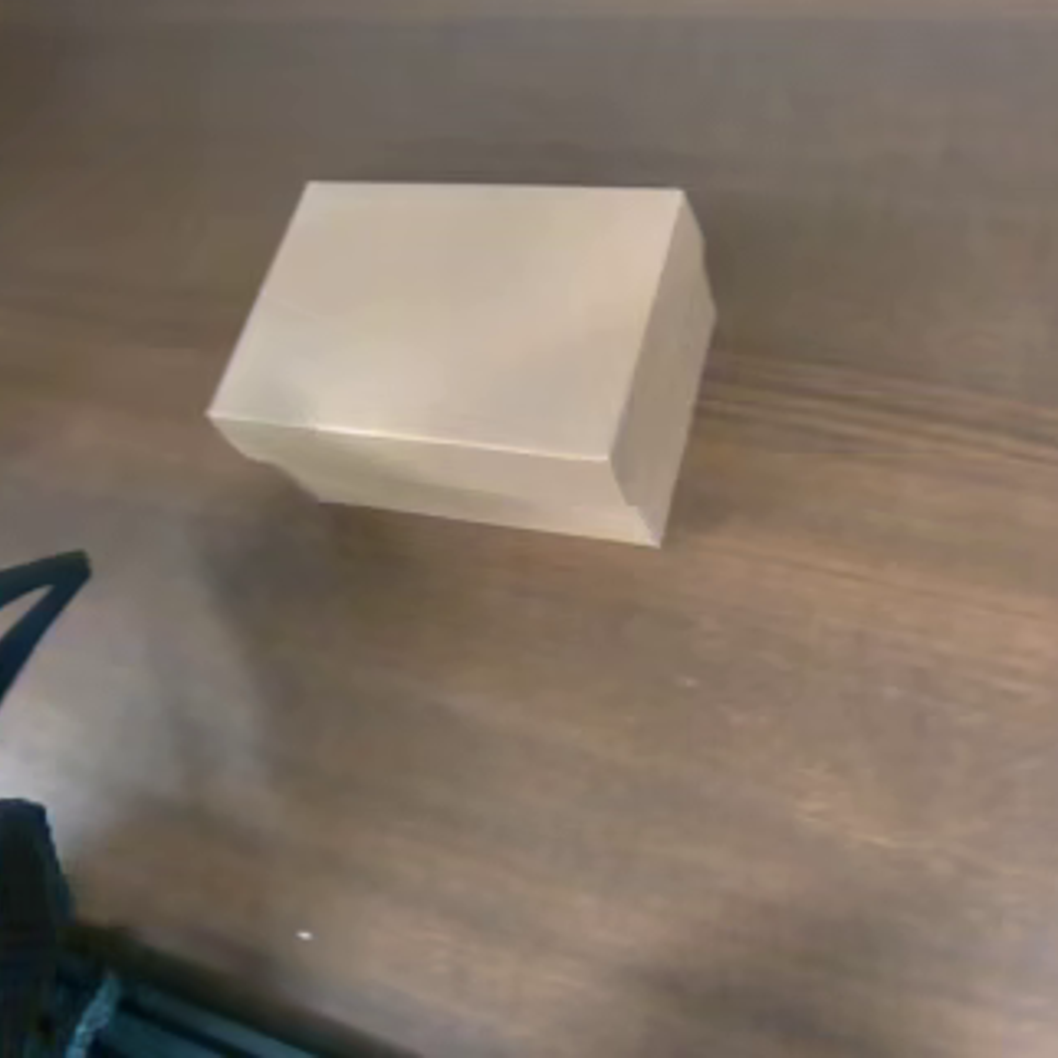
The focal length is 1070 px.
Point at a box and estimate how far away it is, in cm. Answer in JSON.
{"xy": [468, 363], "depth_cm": 45.5}
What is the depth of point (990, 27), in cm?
58.9
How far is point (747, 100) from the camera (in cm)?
61.4
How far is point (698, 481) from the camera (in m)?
0.516
